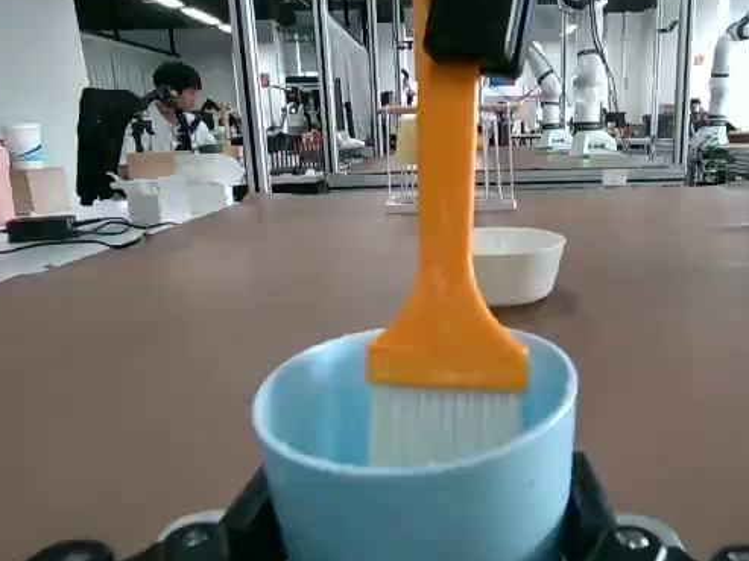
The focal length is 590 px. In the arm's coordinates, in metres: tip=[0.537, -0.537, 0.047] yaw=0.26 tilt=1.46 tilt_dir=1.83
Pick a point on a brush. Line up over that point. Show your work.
Brush: at (442, 289)
Where the gripper would land: (433, 471)
Offset right in the image: about 0.006 m
Offset up in the image: about -0.014 m, ignoring height (the point only appears above the landing spot because of the viewpoint)
Image right, in the arm's axes = (cos(yaw), sin(yaw)) = (cos(0.26), sin(0.26)) = (0.966, 0.257)
Image up, in the arm's axes = (-sin(yaw), cos(yaw)) = (-0.257, 0.966)
Move = offset right * image right + offset up * image up = 0.006 * (0.966, 0.257) + (-0.014) * (-0.257, 0.966) = (0.009, -0.012) m
New position = tip + move = (0.537, -0.537) + (0.009, -0.012) = (0.546, -0.549) m
Length of the move = sqrt(0.009^2 + (-0.012)^2) = 0.015 m
Lined up to begin with (within 0.02 m)? 0.015 < 0.02, so yes
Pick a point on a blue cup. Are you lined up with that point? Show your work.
Blue cup: at (415, 510)
Where the gripper would land: (433, 471)
Offset right in the image: about 0.002 m
Offset up in the image: about -0.050 m
Image right, in the arm's axes = (cos(yaw), sin(yaw)) = (cos(0.26), sin(0.26)) = (0.966, 0.257)
Image up, in the arm's axes = (-sin(yaw), cos(yaw)) = (-0.257, 0.966)
Move = offset right * image right + offset up * image up = 0.002 * (0.966, 0.257) + (-0.050) * (-0.257, 0.966) = (0.015, -0.048) m
New position = tip + move = (0.537, -0.537) + (0.015, -0.048) = (0.552, -0.585) m
Length of the move = sqrt(0.015^2 + (-0.048)^2) = 0.050 m
Lined up (within 0.02 m)? 0.050 >= 0.02, so no
